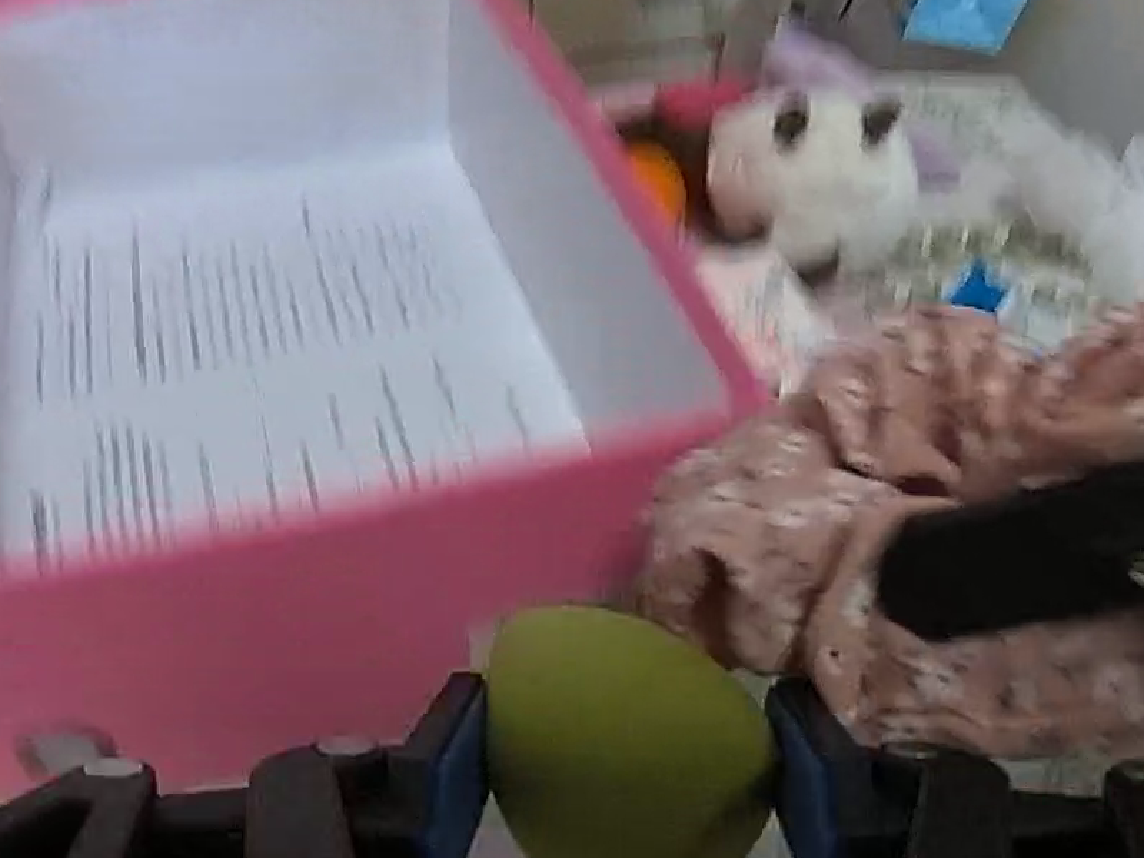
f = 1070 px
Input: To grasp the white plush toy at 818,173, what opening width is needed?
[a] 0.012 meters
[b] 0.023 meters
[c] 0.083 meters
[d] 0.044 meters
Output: [c]
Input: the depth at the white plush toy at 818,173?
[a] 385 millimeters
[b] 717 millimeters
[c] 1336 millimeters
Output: [a]
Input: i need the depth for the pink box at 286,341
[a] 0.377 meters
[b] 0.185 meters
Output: [a]
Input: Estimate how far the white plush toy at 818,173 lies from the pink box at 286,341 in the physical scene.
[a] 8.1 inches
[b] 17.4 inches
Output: [a]
